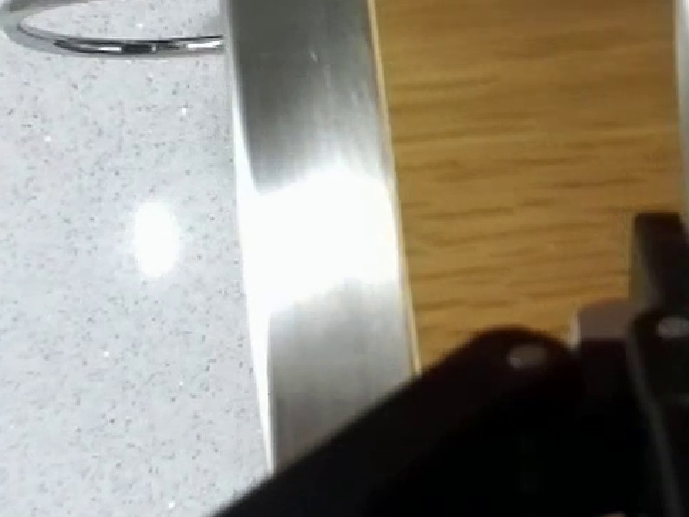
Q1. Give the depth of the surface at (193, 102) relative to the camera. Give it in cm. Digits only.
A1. 100.3

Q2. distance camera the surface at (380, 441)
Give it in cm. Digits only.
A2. 10.7

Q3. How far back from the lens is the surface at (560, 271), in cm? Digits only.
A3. 17.0

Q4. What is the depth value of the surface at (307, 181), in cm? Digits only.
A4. 22.8

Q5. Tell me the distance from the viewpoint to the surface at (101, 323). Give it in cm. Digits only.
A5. 103.6

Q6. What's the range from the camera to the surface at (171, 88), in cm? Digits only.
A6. 100.4

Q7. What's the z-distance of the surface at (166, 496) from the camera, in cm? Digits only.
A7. 104.8

